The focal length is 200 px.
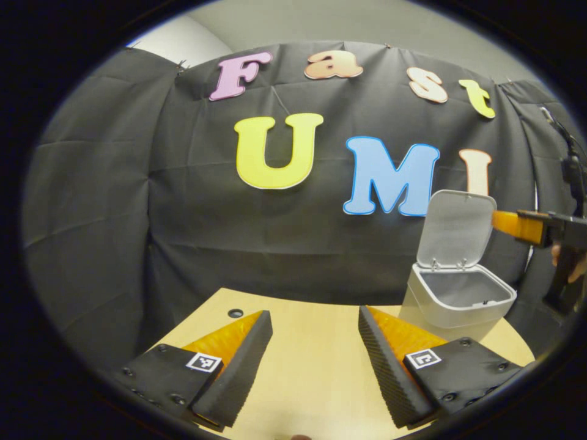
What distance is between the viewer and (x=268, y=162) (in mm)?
706

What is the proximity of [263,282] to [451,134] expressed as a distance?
1087 millimetres

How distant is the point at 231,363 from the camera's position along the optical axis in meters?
0.066

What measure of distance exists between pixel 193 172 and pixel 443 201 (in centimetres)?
89.3

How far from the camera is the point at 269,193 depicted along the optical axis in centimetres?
71.9

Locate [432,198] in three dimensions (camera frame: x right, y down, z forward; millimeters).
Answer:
(305, -58, 351)

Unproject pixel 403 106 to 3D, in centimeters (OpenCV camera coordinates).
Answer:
(42.6, -52.9, 57.0)

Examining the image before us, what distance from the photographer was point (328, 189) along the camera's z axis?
26.80 inches

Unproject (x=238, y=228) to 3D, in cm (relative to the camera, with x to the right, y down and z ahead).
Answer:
(-21.9, 3.6, 75.8)

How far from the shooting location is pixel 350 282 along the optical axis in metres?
0.721

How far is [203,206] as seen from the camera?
30.11 inches

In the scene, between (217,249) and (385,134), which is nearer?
(385,134)

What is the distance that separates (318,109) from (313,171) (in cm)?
29.6

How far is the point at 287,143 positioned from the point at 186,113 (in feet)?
1.879

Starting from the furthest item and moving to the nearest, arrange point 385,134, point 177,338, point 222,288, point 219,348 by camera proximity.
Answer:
point 222,288
point 385,134
point 177,338
point 219,348

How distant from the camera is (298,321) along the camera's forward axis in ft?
1.821

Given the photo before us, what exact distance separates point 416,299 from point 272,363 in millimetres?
389

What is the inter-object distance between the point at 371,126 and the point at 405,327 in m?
0.744

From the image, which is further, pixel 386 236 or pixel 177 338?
pixel 386 236

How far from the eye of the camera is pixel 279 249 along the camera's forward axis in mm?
743

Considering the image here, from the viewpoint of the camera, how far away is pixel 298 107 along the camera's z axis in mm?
657

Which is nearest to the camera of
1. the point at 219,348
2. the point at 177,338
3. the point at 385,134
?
the point at 219,348
